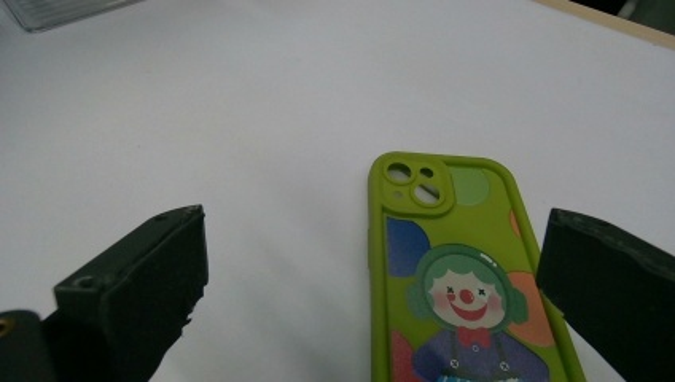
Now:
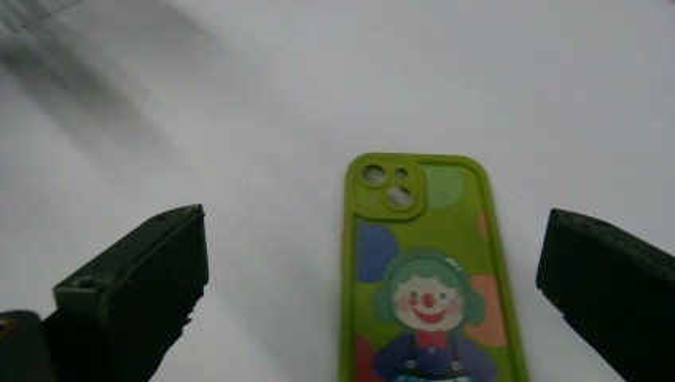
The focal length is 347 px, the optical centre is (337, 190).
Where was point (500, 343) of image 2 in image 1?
[548, 341]
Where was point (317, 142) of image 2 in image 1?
[337, 143]
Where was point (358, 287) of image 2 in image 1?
[391, 281]
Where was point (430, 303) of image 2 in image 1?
[468, 299]
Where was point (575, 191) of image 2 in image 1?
[598, 198]
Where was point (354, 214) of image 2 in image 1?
[381, 208]
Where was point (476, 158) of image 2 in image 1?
[500, 161]
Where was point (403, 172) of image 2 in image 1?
[428, 171]
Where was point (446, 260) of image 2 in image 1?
[480, 256]
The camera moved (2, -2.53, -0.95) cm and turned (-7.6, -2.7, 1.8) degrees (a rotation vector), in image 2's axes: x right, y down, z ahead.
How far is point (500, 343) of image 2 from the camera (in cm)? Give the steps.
Same point in image 1: (548, 341)
Lens distortion: small
Corrected for the turn = (548, 341) rotated by (7.6, 2.7, -1.8) degrees = (564, 286)
Disparity in x = 564 - 500 = 64 px
Pixels from centre = 564 - 337 = 227 px
Depth = (focal length · move right - pixels from centre · move ahead) / disparity = (347 · 2 - 227 · (-0.95)) / 64 = (694 - (-215.65)) / 64 = 909.65 / 64 = 14.2 cm
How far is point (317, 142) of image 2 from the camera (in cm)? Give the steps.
Same point in image 1: (337, 143)
Lens distortion: small
Corrected for the turn = (337, 143) rotated by (7.6, 2.7, -1.8) degrees = (351, 95)
Disparity in y = 95 - 142 = -47 px
Pixels from centre = 95 - 190 = -95 px
Depth = (focal length · move down - pixels from centre · move ahead) / disparity = (347 · (-2.53) - (-95) · (-0.95)) / (-47) = (-877.91 - 90.25) / (-47) = -968.16 / (-47) = 20.6 cm
